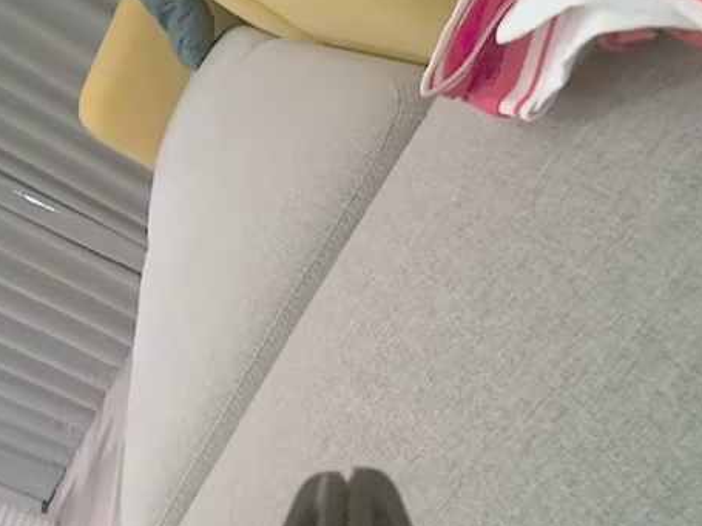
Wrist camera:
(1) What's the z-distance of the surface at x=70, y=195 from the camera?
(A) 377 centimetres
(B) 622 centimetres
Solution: (A)
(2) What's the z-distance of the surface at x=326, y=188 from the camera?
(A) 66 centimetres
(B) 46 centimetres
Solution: (A)
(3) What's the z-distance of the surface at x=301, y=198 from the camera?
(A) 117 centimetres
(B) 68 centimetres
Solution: (B)
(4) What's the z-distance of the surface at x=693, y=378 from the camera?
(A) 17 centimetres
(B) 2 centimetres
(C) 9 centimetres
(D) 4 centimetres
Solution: (A)
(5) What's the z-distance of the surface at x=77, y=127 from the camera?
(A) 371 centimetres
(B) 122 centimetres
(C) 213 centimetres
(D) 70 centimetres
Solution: (A)
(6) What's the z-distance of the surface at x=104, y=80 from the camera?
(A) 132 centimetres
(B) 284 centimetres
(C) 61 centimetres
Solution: (B)
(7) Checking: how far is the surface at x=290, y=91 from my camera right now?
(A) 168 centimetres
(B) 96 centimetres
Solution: (B)
